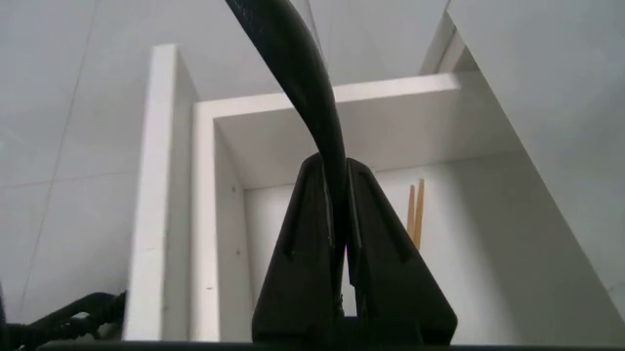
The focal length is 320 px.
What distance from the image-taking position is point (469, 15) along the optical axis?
234 millimetres

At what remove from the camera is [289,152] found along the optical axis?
0.32 metres

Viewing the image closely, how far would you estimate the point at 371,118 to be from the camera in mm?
294

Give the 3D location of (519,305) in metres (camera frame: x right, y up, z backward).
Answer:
(0.205, -0.130, -0.312)

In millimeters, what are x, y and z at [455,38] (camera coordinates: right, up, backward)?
(120, 112, -262)

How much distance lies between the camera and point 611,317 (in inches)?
11.96

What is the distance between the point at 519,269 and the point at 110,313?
52.9cm

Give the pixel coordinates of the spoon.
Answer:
(292, 67)

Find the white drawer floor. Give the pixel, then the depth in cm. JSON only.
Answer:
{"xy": [469, 254], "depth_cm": 33.7}

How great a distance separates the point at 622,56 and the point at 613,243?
0.291ft

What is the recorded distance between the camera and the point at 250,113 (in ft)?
0.86

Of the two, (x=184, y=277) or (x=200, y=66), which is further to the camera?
(x=200, y=66)

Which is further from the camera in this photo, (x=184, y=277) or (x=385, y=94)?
(x=385, y=94)

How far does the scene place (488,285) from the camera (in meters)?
0.32

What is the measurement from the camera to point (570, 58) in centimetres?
16.2

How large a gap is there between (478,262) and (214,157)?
0.28 m

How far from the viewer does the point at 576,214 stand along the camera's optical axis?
0.563ft

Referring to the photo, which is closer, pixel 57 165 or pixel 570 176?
pixel 570 176

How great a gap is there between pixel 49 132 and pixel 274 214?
0.92m
